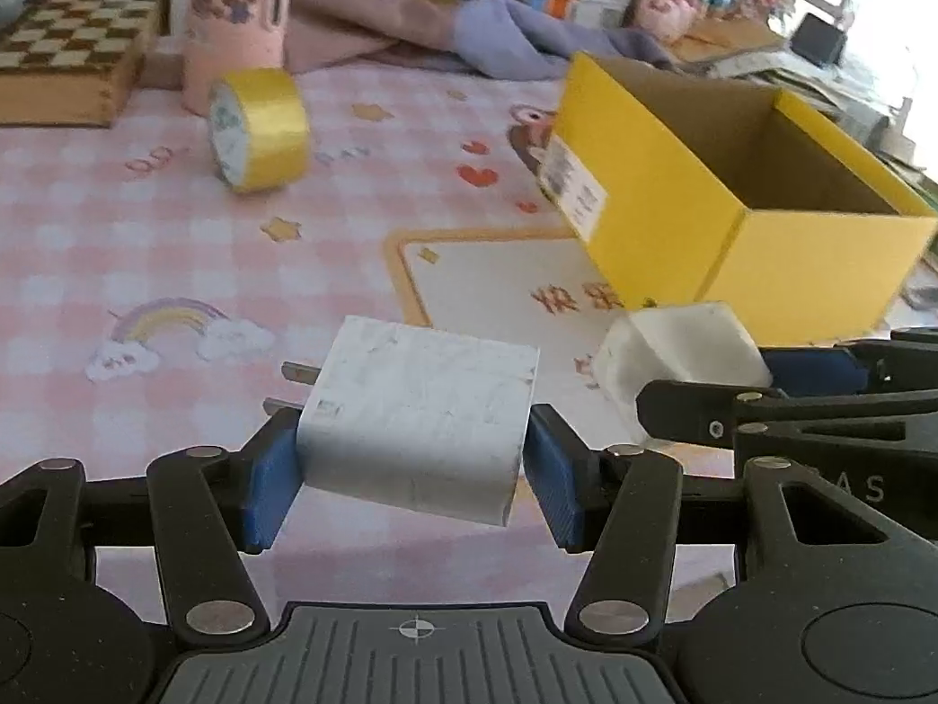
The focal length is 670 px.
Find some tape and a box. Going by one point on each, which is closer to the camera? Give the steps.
Tape: pixel (260, 127), depth: about 41.1 cm
Box: pixel (694, 188), depth: about 36.6 cm
Compare the depths: 36.6 < 41.1
Answer: box
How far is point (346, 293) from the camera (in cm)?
40.1
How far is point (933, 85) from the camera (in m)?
1.18
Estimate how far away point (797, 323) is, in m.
0.41
